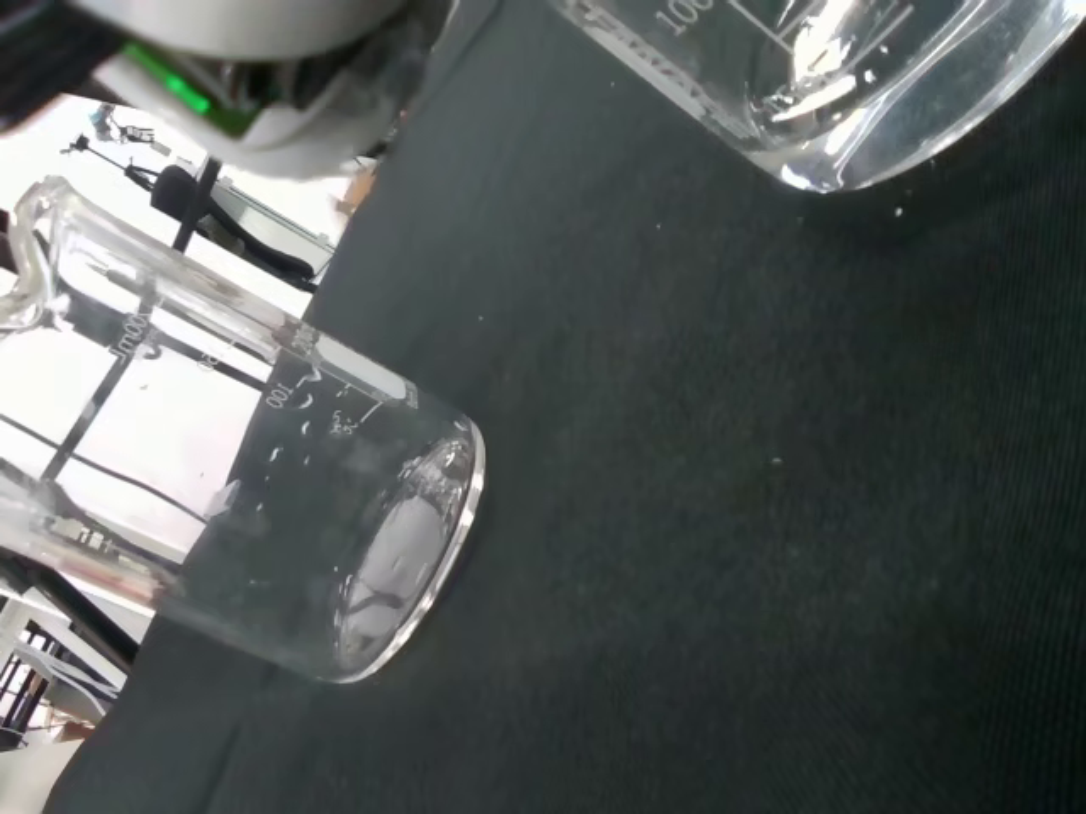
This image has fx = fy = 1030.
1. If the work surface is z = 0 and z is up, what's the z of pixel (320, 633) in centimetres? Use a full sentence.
Pixel (320, 633) is 1.5 cm above the work surface.
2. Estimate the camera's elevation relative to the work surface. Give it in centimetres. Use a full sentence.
The lens's height over the work surface is 7.2 cm.
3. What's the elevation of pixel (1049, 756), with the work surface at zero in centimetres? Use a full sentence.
Relative to the work surface, the height of pixel (1049, 756) is 0.0 cm.
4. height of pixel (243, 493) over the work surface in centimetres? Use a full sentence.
Measured up from the work surface, pixel (243, 493) is at 4.1 cm.
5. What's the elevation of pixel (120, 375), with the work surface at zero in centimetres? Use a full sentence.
Measured up from the work surface, pixel (120, 375) is at 7.0 cm.
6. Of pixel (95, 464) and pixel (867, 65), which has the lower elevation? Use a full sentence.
Of pixel (95, 464) and pixel (867, 65), pixel (867, 65) is lower.
